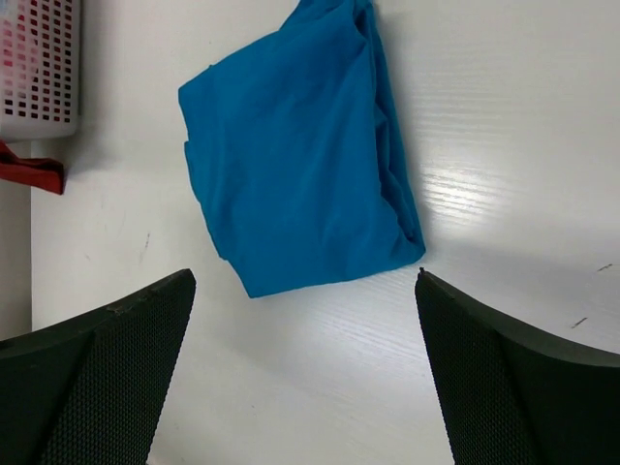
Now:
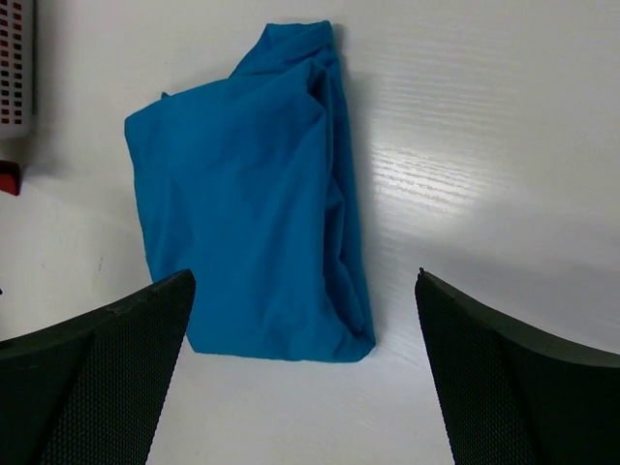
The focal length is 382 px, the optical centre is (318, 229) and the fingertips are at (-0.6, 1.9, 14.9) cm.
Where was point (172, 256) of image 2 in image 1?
[229, 200]
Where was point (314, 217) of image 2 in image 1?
[366, 130]
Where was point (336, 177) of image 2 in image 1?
[379, 103]
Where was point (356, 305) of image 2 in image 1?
[407, 211]
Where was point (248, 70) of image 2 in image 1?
[295, 21]
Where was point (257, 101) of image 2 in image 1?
[308, 38]
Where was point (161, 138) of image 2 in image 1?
[214, 97]
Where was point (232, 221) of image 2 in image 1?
[286, 155]
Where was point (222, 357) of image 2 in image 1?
[276, 298]
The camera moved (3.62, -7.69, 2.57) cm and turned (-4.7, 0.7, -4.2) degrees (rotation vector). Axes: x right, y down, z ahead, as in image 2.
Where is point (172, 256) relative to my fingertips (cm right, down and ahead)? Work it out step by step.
Same point in image 1: (229, 200)
Lens distortion: small
Without the rotation = (229, 200) rotated by (4.7, -0.7, 4.2) degrees = (227, 161)
Parallax in y = 161 - 256 = -95 px
Pixels from centre = 161 - 229 = -68 px
Depth = (focal length * move down - pixels from centre * move ahead) / parallax = (382 * (-7.69) - (-68) * 2.57) / (-95) = (-2937.58 - (-174.76)) / (-95) = -2762.82 / (-95) = 29.1 cm
Right of the camera = (x - centre x) * depth / focal length = (172 - 318) * 29.1 / 382 = -11.1 cm
Down from the camera = (y - centre y) * depth / focal length = (256 - 229) * 29.1 / 382 = 2.1 cm
From the fingertips = (right, down, depth) - fingertips = (-11.1, 2.1, 29.1) - (-0.6, 1.9, 14.9) = (-10.5, 0.2, 14.2) cm
Between the fingers? no
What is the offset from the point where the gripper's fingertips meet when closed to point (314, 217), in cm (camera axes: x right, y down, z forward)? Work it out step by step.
Same point in image 1: (366, 130)
Lens distortion: small
Without the rotation = (366, 130) rotated by (4.7, -0.7, 4.2) degrees = (371, 100)
Parallax in y = 100 - 217 = -117 px
Pixels from centre = 100 - 229 = -129 px
Depth = (focal length * move down - pixels from centre * move ahead) / parallax = (382 * (-7.69) - (-129) * 2.57) / (-117) = (-2937.58 - (-331.53)) / (-117) = -2606.05 / (-117) = 22.3 cm
Right of the camera = (x - centre x) * depth / focal length = (314 - 318) * 22.3 / 382 = -0.2 cm
Down from the camera = (y - centre y) * depth / focal length = (217 - 229) * 22.3 / 382 = -0.7 cm
From the fingertips = (right, down, depth) - fingertips = (-0.2, -0.7, 22.3) - (-0.6, 1.9, 14.9) = (0.4, -2.6, 7.4) cm
Between the fingers? no
